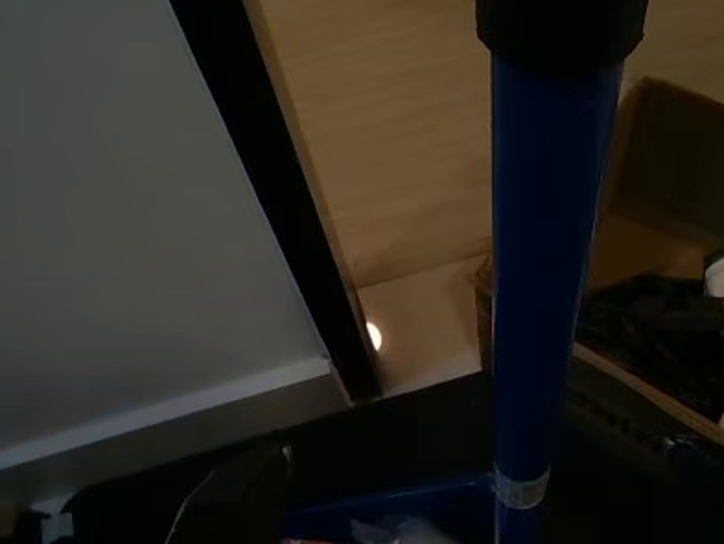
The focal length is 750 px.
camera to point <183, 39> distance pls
From where the picture was taken, point <183, 39> is about 15.7 in away.
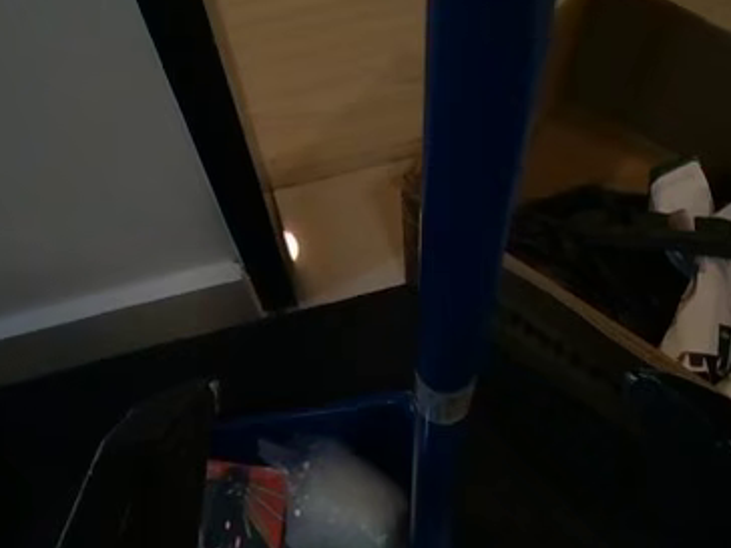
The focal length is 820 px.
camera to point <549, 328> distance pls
From where the picture was taken, point <549, 328> is about 23.8 in away.
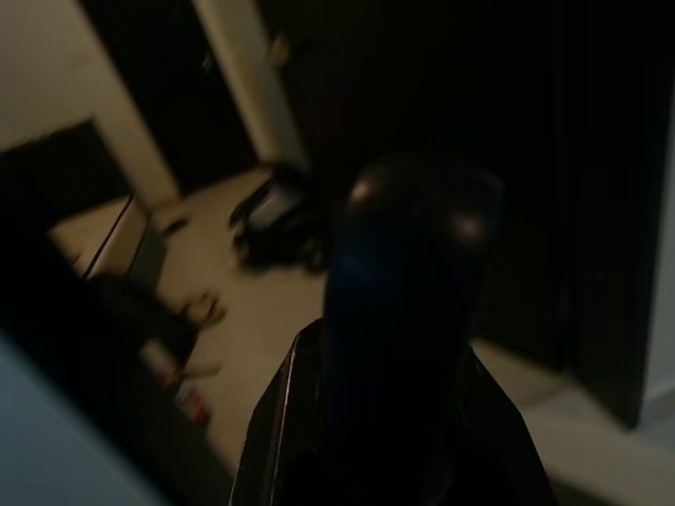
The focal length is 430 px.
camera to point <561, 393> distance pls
From where the picture was taken, point <561, 393> is about 35.5 in away.
